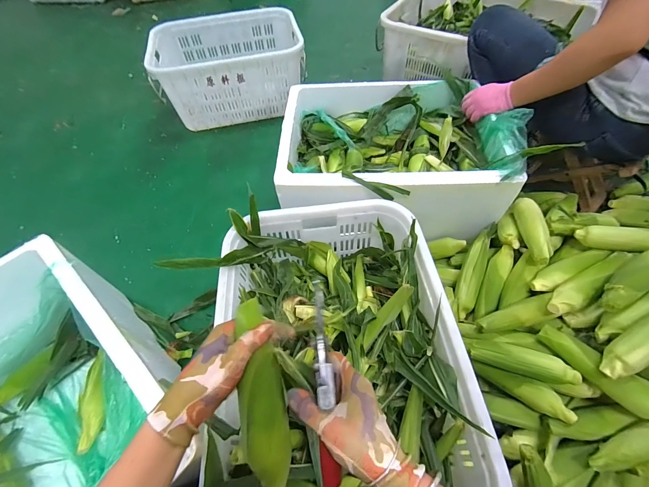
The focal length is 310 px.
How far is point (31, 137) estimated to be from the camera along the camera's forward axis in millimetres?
1486

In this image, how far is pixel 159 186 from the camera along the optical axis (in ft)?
4.007

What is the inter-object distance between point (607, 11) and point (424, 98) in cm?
46.2

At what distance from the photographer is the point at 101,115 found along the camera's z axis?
1578 millimetres

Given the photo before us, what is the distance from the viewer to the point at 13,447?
2.266 feet

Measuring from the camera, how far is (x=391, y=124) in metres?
1.085

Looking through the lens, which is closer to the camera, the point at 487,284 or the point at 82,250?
the point at 487,284

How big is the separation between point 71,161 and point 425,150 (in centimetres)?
147.1

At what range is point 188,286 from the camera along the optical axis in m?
0.968

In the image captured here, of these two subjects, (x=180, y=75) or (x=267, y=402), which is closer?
(x=267, y=402)

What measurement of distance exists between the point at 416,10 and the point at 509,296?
128.3cm

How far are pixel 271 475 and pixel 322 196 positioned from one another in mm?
580

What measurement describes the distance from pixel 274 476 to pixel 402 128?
104.2cm

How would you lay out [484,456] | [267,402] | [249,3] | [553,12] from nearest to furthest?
[267,402], [484,456], [553,12], [249,3]

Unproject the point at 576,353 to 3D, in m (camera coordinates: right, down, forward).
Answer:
(0.482, 0.209, 0.593)

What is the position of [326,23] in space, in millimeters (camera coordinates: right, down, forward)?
(18, -1613, 2272)

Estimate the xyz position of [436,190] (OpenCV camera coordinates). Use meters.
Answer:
(0.271, -0.128, 0.750)

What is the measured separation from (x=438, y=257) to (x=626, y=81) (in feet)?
1.828

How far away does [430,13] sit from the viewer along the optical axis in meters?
1.332

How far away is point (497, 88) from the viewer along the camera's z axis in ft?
2.688

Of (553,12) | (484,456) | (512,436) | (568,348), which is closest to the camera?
(484,456)

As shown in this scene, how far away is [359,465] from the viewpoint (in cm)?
28.3

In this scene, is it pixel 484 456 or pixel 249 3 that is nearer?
pixel 484 456
